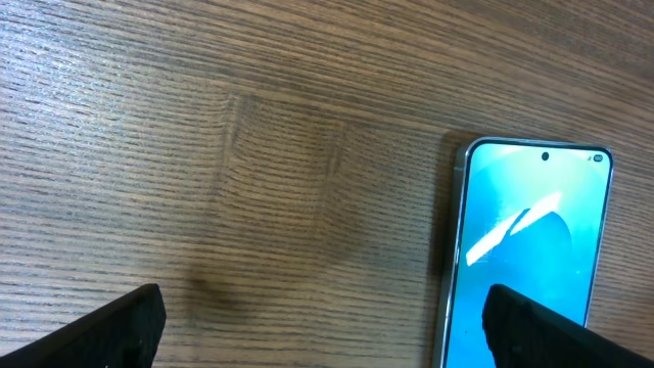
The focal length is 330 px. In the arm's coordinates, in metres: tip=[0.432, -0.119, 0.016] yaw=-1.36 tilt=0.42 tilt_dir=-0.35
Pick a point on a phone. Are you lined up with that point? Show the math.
Phone: at (532, 184)
Going straight down, the gripper lands at: (307, 269)
Gap right in the image ≈ 0.089 m
Gap up in the image ≈ 0.031 m
Image right, in the arm's axes = (cos(yaw), sin(yaw)) = (cos(-1.36), sin(-1.36)) = (0.209, -0.978)
Image up, in the arm's axes = (-sin(yaw), cos(yaw)) = (0.978, 0.209)
Move = gap right × image right + gap up × image up = 0.089 × (0.209, -0.978) + 0.031 × (0.978, 0.209) = (0.049, -0.081) m
Target = tip + move = (0.432, -0.119) + (0.049, -0.081) = (0.481, -0.200) m
Distance to move = √(0.049² + (-0.081)²) = 0.095 m
Lined up (within 0.02 m)? 0.095 ≥ 0.02, so no
